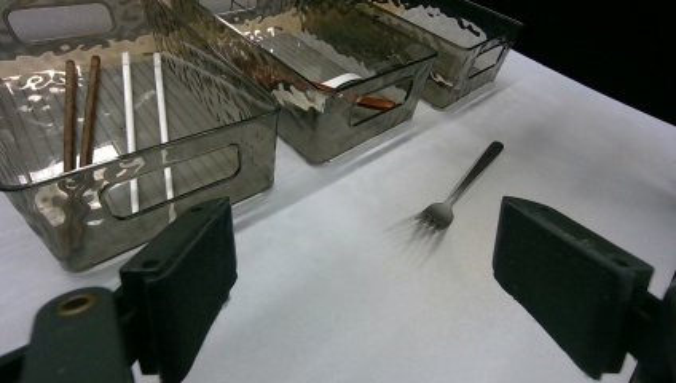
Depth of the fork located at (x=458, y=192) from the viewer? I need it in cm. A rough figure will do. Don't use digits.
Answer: Thirty-one centimetres.
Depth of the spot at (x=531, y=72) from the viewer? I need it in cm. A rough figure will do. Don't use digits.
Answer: Fifty-three centimetres.
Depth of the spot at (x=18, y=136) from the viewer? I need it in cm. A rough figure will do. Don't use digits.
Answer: Twenty-eight centimetres.
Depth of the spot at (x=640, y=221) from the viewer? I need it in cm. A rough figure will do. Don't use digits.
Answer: Thirty-three centimetres.
